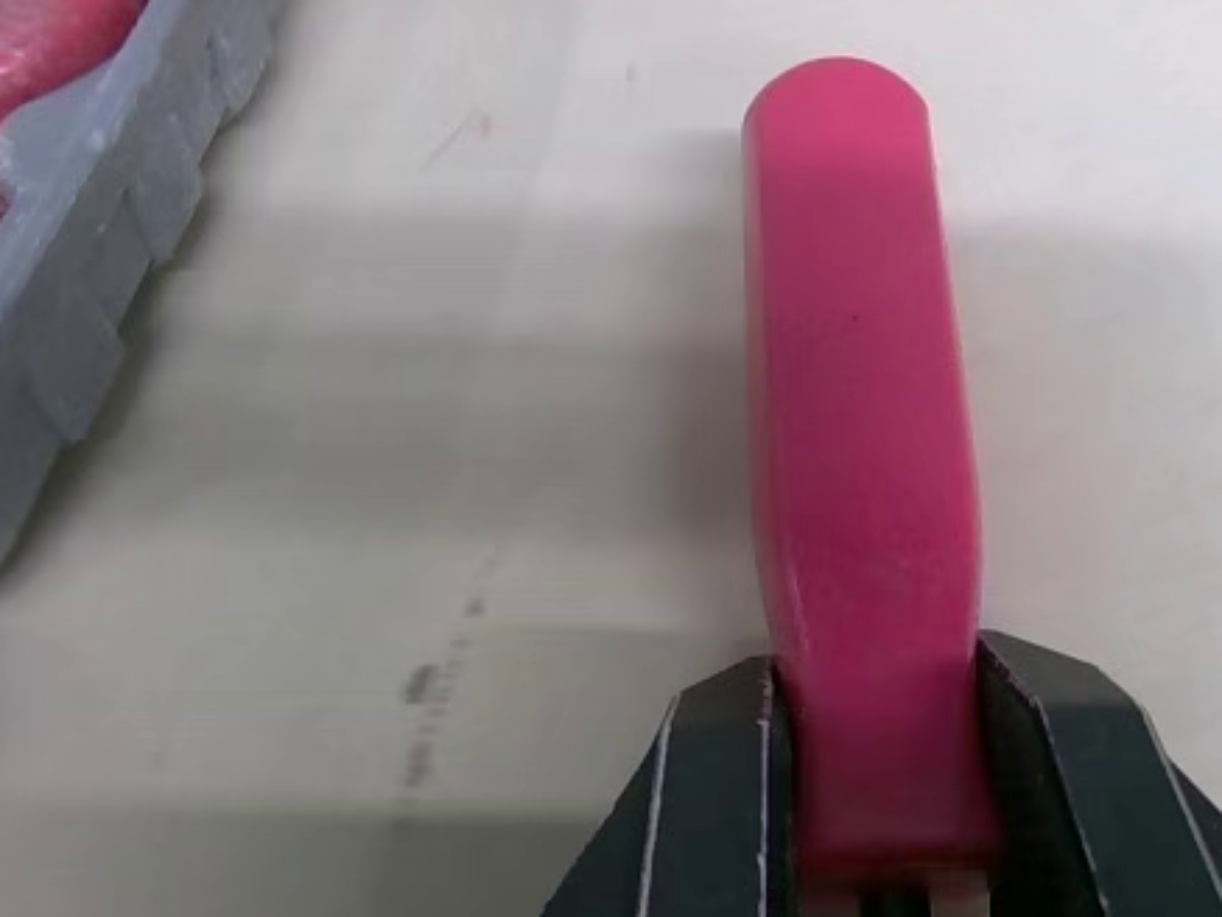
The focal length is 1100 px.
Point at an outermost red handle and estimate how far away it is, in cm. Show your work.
Pixel: (865, 507)
Opposite edges: (754, 479), (972, 463)
Span in the image = √((972 − 754)² + (479 − 463)²) = 219 px
True span ≈ 1.9 cm
Distance from the camera = focal length × true span / span in the image = 1100 × 1.9 / 219 = 9.5 cm
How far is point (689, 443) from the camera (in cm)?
11.9
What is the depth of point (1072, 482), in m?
0.117
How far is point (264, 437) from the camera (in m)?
0.117
